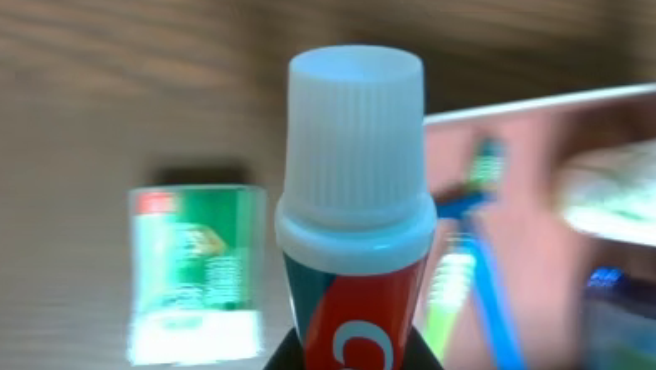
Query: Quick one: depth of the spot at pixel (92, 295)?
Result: Looks like 29.1 centimetres.
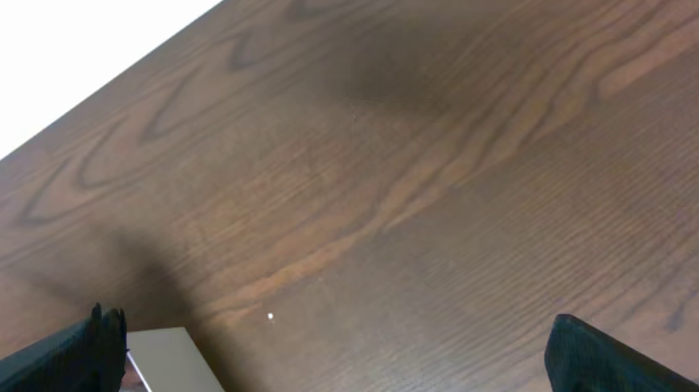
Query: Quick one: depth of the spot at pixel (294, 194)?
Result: Looks like 43.8 centimetres.
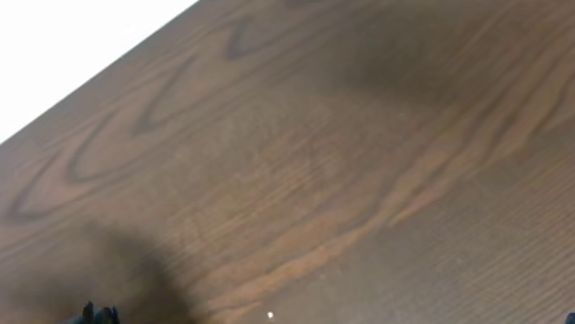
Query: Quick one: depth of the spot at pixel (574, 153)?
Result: Looks like 35.0 centimetres.
